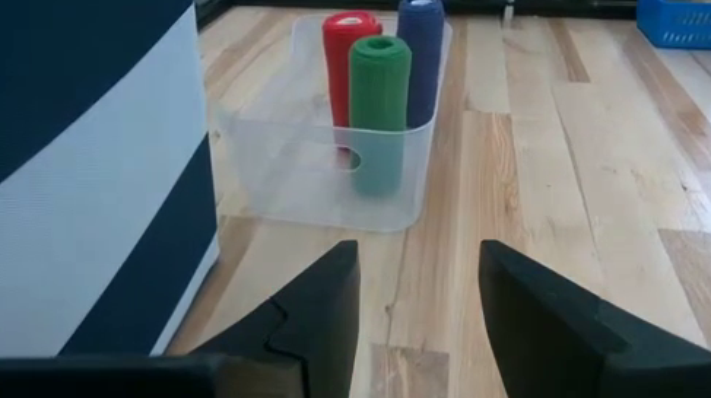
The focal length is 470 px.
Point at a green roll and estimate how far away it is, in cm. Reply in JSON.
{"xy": [381, 53], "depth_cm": 28.5}
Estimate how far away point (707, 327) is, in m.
0.261
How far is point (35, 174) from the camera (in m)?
0.126
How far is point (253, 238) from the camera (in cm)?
32.4
